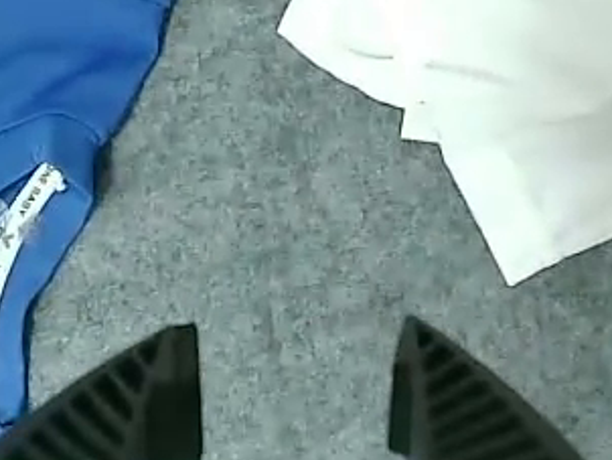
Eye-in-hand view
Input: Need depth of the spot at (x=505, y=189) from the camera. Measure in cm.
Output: 28.1cm
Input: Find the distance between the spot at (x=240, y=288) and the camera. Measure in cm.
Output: 29.2cm
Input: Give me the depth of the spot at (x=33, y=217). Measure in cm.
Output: 29.4cm
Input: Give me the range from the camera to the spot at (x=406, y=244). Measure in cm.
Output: 28.7cm
